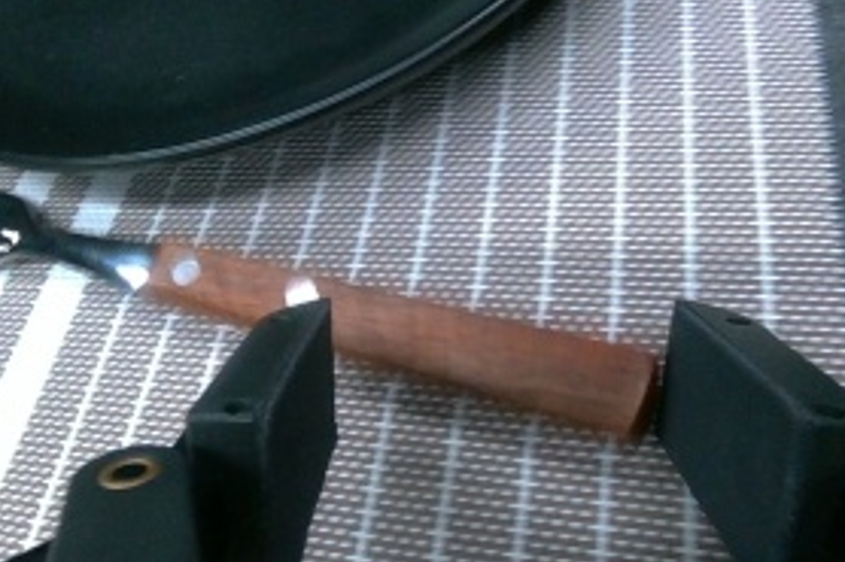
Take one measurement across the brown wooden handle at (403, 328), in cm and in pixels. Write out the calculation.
True span: about 1.3 cm
Edges: (393, 366), (412, 299)
Span in the image = sqrt((412 - 393)^2 + (366 - 299)^2) = 70 px
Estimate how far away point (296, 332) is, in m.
0.09
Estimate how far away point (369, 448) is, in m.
0.12
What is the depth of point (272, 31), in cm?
16.0
